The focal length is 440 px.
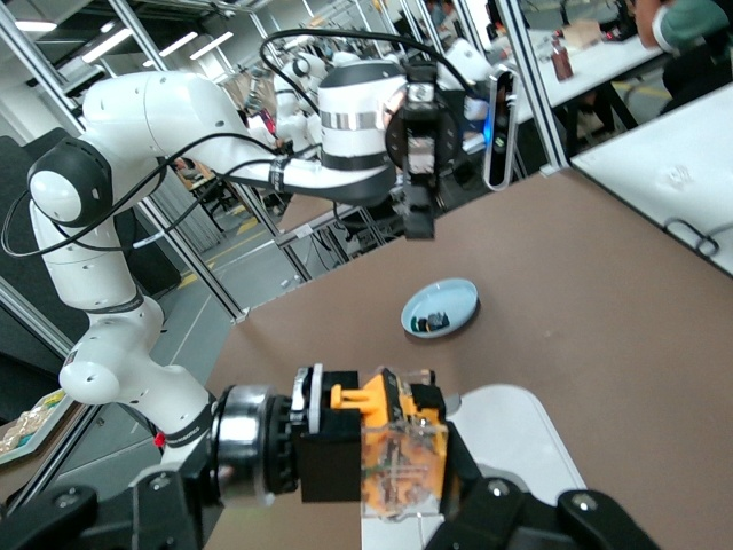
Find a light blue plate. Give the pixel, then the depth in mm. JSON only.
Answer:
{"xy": [440, 307], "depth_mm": 1006}

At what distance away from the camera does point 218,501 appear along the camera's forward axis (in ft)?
0.431

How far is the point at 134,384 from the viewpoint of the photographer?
75.4cm

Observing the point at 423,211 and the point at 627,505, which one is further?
the point at 627,505

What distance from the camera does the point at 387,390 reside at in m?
0.130

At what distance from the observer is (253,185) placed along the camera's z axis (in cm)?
55.9

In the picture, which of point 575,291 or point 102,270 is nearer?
point 102,270

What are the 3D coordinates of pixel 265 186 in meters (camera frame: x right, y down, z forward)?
(-0.130, -0.113, 0.554)

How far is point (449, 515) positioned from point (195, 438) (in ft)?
2.798

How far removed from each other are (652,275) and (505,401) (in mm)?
460

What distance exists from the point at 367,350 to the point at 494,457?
22.58 inches

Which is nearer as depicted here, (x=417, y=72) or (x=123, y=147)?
(x=417, y=72)

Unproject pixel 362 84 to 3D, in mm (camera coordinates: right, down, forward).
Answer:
(-7, -202, 462)

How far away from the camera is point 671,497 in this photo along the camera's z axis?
0.510 meters

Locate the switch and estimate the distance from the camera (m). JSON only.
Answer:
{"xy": [389, 453], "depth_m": 0.120}

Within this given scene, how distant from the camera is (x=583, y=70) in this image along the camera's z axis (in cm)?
202.9

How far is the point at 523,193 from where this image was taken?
4.242 feet

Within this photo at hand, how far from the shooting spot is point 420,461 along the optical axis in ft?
0.400

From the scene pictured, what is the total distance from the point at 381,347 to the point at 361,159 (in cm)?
60.1
